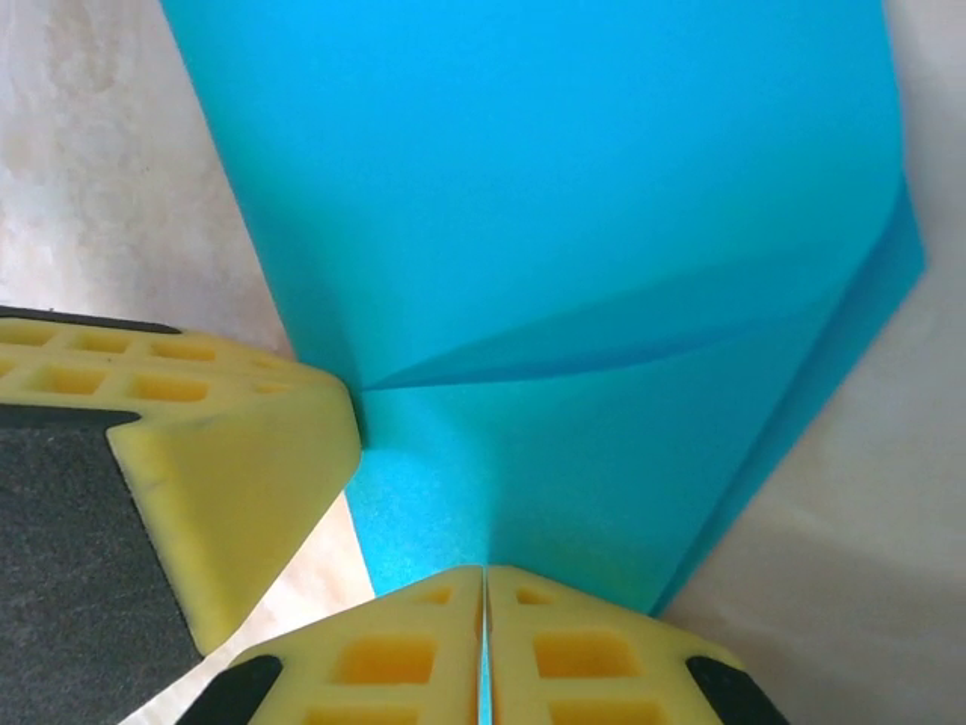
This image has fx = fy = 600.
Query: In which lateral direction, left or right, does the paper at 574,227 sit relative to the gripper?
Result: Right.
